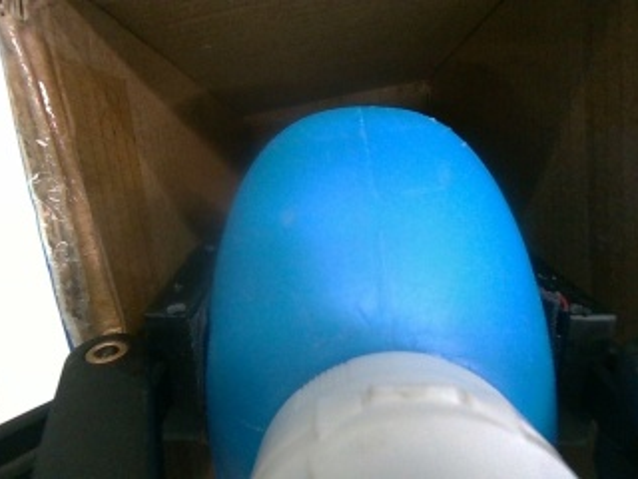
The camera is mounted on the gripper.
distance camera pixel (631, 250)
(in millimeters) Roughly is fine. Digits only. 78
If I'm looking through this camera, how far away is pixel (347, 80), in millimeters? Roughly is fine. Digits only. 175
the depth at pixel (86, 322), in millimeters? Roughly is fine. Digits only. 59
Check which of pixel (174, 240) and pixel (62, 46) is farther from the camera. pixel (174, 240)
